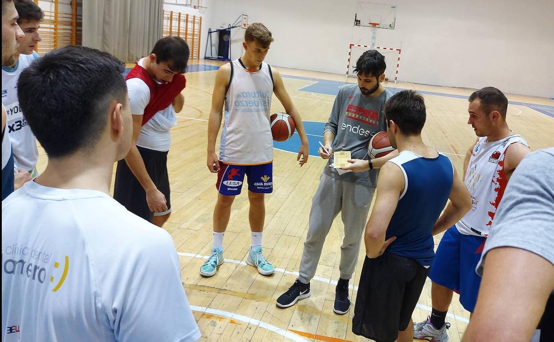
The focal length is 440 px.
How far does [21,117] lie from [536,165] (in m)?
2.54

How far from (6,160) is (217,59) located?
24069 mm

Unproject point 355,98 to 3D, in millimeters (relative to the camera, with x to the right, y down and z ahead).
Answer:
(586, -539, 3258)

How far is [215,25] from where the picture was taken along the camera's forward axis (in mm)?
24891

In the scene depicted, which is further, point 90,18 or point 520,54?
point 520,54

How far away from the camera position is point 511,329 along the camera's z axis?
616 millimetres

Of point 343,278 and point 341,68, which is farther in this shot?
point 341,68

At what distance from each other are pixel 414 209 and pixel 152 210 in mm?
1559

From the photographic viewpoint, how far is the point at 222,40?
24672 millimetres

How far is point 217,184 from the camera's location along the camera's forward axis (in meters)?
3.68

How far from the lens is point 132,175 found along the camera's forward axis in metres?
2.96

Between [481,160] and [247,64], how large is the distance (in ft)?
6.08

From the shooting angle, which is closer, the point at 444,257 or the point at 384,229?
the point at 384,229

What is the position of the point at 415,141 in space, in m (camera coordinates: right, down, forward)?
(0.73, -0.16, 2.31)

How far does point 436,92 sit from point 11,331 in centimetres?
2110

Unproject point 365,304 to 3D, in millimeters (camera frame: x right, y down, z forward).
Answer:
(491, 746, 2441)

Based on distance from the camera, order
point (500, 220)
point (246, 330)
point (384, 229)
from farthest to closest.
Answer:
1. point (246, 330)
2. point (384, 229)
3. point (500, 220)

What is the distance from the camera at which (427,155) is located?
7.42ft

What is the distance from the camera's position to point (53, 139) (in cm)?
103

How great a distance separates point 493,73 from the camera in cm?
2230

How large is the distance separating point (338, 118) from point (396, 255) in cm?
146

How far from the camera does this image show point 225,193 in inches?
141

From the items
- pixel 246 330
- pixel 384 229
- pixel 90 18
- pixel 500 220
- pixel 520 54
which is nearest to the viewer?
pixel 500 220
